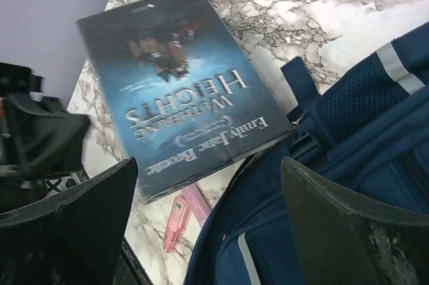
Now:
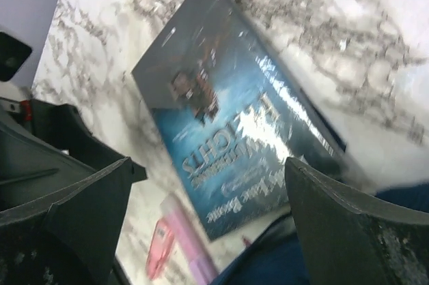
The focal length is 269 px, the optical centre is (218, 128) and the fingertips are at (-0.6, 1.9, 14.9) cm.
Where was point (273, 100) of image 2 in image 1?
[242, 75]
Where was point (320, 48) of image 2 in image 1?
[274, 44]
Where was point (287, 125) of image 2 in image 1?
[254, 94]
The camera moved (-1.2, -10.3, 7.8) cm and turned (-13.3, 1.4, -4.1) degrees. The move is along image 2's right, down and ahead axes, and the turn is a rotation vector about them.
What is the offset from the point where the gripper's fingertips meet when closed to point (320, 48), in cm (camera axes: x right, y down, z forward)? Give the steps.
Match in image 1: (274, 44)
Lens distortion: small
With the camera's turn undone = (274, 44) rotated by (13.3, -1.4, 4.1) degrees = (282, -26)
Disparity in y = -26 − 48 = -74 px
Pixels from centre = -26 − 128 = -154 px
Depth = (focal length × move down − pixels from centre × move ahead) ÷ disparity = (269 × (-10.3) − (-154) × 7.8) ÷ (-74) = (-2770.7 − (-1201.2)) ÷ (-74) = -1569.5 ÷ (-74) = 21.2 cm
Right of the camera = (x − centre x) × depth ÷ focal length = (320 − 218) × 21.2 ÷ 269 = 8.0 cm
Down from the camera = (y − centre y) × depth ÷ focal length = (48 − 128) × 21.2 ÷ 269 = -6.3 cm
From the fingertips = (right, down, depth) − fingertips = (8.0, -6.3, 21.2) − (-0.6, 1.9, 14.9) = (8.6, -8.2, 6.3) cm
If I closed now, would that point be between the fingertips? no
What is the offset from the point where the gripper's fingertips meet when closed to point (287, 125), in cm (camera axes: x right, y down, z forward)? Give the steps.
Match in image 1: (254, 94)
Lens distortion: small
With the camera's turn undone = (254, 94) rotated by (13.3, -1.4, 4.1) degrees = (254, 30)
Disparity in y = 30 − 125 = -95 px
Pixels from centre = 30 − 128 = -98 px
Depth = (focal length × move down − pixels from centre × move ahead) ÷ disparity = (269 × (-10.3) − (-98) × 7.8) ÷ (-95) = (-2770.7 − (-764.4)) ÷ (-95) = -2006.3 ÷ (-95) = 21.1 cm
Right of the camera = (x − centre x) × depth ÷ focal length = (287 − 218) × 21.1 ÷ 269 = 5.4 cm
Down from the camera = (y − centre y) × depth ÷ focal length = (125 − 128) × 21.1 ÷ 269 = -0.2 cm
From the fingertips = (right, down, depth) − fingertips = (5.4, -0.2, 21.1) − (-0.6, 1.9, 14.9) = (6.0, -2.1, 6.2) cm
If I closed now, would that point be between the fingertips? no
